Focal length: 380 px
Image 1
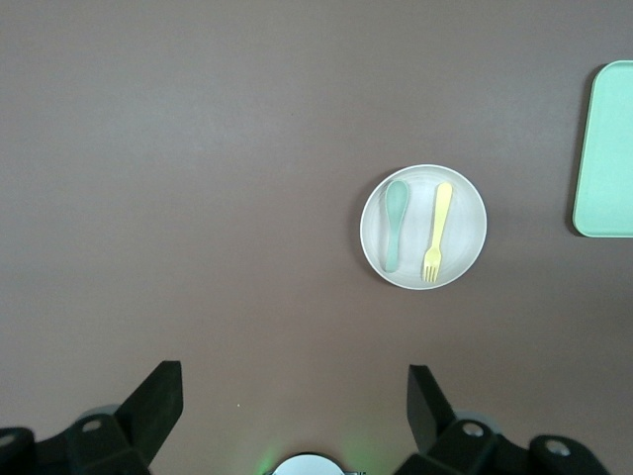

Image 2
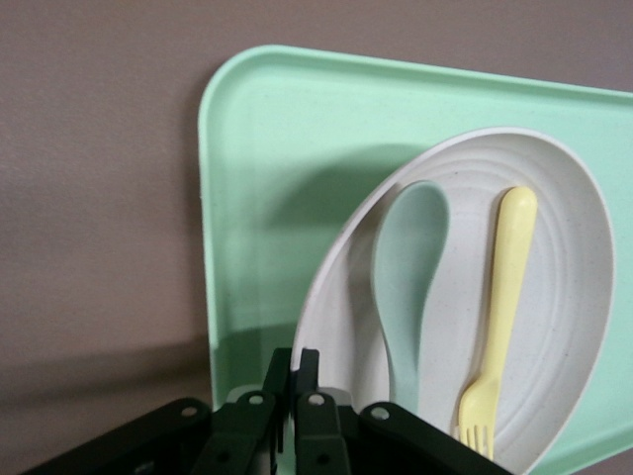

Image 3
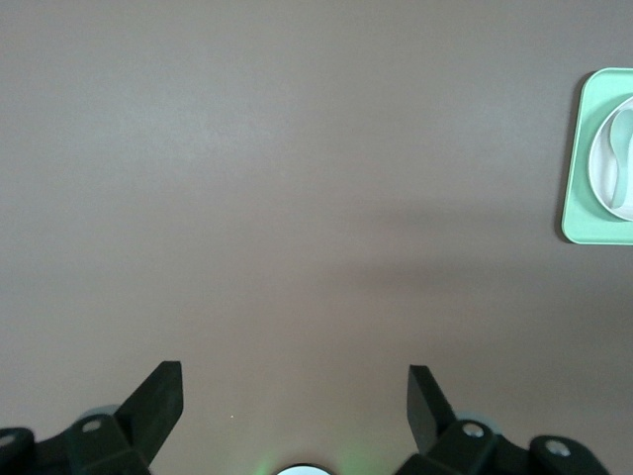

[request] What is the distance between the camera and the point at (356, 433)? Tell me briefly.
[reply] From the lens, the point at (356, 433) is about 67.8 centimeters away.
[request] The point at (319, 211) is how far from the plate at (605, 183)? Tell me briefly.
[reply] Measured in 3D, the distance from the plate at (605, 183) to the point at (319, 211) is 45.5 centimeters.
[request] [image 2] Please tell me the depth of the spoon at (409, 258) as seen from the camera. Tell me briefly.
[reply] In camera coordinates, the spoon at (409, 258) has a depth of 15.6 centimeters.
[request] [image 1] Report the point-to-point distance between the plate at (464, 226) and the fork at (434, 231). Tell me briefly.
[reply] The fork at (434, 231) lies at a distance from the plate at (464, 226) of about 5.0 centimeters.
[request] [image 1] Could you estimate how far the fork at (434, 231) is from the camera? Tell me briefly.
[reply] Looking through the camera, the fork at (434, 231) is about 62.0 centimeters away.
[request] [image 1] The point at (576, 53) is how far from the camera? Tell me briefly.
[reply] The distance between the lens and the point at (576, 53) is 57.4 centimeters.
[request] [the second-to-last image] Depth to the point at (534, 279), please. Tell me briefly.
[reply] Along the camera's viewing axis, the point at (534, 279) is 20.8 centimeters out.
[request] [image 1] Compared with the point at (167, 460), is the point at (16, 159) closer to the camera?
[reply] yes
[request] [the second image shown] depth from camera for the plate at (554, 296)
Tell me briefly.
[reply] Measured from the camera, the plate at (554, 296) is 21.4 centimeters away.
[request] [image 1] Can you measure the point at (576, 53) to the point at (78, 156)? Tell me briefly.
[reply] The point at (78, 156) lies at a distance from the point at (576, 53) of about 78.2 centimeters.
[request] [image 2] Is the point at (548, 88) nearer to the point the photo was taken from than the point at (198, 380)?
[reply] no
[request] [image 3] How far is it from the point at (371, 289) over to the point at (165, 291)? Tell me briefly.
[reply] As the crow flies, the point at (371, 289) to the point at (165, 291) is 33.7 centimeters.
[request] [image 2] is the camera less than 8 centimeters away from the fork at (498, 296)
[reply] no
